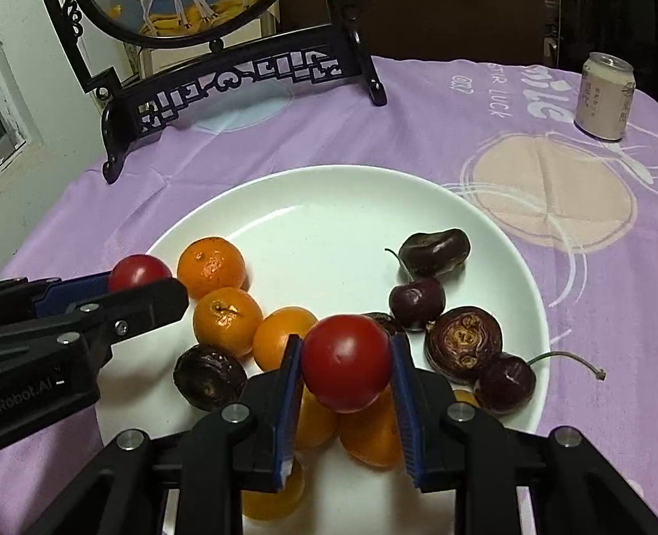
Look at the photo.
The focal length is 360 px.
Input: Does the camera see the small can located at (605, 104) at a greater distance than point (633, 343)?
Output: yep
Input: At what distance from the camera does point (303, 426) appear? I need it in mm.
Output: around 144mm
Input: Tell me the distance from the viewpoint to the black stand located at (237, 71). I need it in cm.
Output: around 41.3cm
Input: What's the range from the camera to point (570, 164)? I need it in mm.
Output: around 266mm
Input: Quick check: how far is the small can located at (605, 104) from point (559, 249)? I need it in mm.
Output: around 206mm
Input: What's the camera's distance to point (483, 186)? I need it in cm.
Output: around 27.0cm
